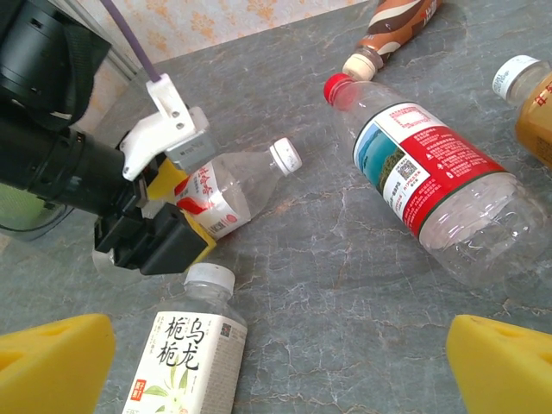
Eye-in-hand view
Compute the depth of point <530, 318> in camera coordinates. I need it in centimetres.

19.0 cm.

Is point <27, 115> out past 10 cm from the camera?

Yes.

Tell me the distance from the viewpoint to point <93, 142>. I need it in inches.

10.1 in.

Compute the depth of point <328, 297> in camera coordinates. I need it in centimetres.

25.5 cm.

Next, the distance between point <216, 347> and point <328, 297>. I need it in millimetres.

88 mm.

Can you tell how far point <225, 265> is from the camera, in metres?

0.321 m.

